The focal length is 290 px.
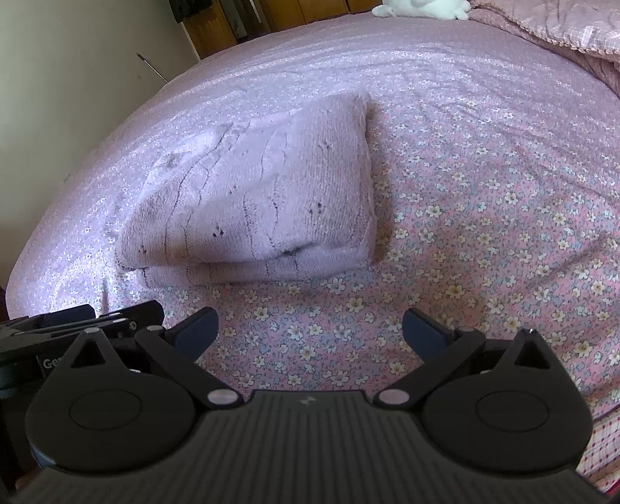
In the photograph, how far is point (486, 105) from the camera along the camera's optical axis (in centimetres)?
27.6

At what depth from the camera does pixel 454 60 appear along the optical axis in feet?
1.272

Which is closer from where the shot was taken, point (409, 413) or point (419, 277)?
point (409, 413)

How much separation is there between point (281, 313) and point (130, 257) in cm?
13.0

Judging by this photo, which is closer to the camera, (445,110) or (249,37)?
(445,110)

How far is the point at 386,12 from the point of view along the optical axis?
2.997 feet

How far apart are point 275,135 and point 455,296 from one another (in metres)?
0.184

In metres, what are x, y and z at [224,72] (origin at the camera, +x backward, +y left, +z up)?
(-0.736, 0.258, 0.513)

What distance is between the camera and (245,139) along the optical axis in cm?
26.5

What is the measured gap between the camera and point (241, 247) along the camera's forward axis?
18.0cm

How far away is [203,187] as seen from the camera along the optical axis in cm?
22.6

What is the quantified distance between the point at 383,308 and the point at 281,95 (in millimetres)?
409

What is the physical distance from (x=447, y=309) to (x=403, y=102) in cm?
27.9

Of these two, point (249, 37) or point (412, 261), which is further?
point (249, 37)

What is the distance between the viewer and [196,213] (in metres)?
0.201

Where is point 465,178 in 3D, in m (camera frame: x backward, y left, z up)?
(-0.214, -0.132, 0.054)

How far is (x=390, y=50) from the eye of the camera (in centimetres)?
48.4

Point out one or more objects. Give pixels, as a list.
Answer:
- cream wall [78,69]
